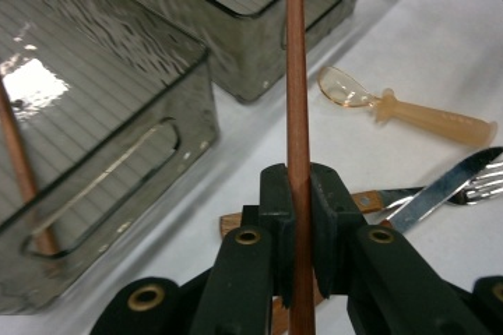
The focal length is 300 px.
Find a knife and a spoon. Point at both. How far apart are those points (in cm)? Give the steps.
Knife: at (435, 194), depth: about 19.2 cm
Spoon: at (465, 129), depth: about 20.8 cm
Offset in the image plane: about 5.3 cm
Depth offset = 20.8 - 19.2 = 1.6 cm
Distance = sqrt(offset in the image plane^2 + depth offset^2) = sqrt(5.3^2 + 1.6^2) = 5.5 cm
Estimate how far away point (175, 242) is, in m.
0.181
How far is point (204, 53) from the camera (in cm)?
14.6
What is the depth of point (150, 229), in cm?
18.4
